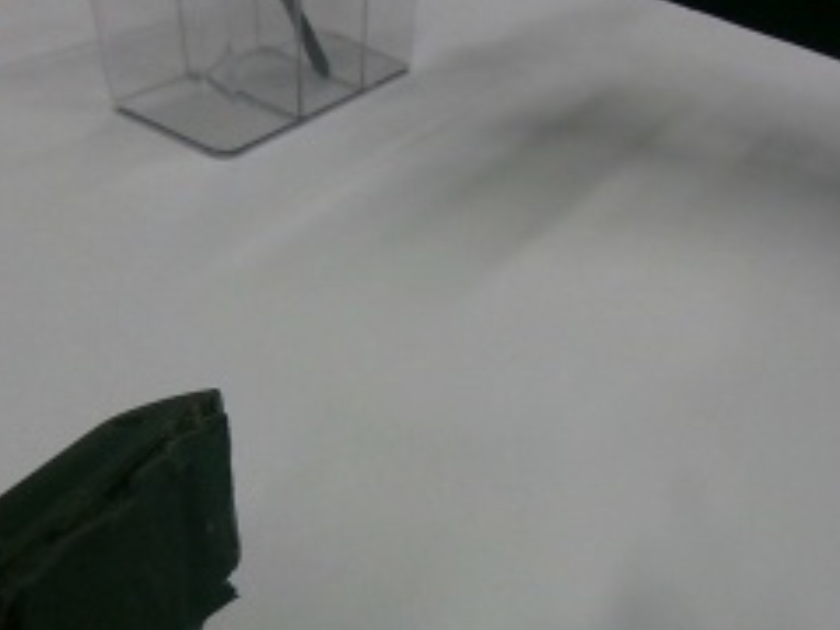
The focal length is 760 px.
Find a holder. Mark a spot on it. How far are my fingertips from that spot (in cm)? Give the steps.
Where the fingertips would meet: pixel (590, 450), depth: about 11.4 cm
Holder: pixel (246, 61), depth: about 27.1 cm
Forward = object depth - fingertip depth = 27.1 - 11.4 = 15.7 cm
Right of the fingertips: about -11.0 cm
Down from the fingertips: about -12.9 cm
Distance = sqrt(forward^2 + right^2 + down^2) = sqrt(15.7^2 + (-11.0)^2 + (-12.9)^2) = 23.1 cm
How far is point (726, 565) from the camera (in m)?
0.19
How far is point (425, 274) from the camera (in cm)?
25.3
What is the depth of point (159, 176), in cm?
26.7
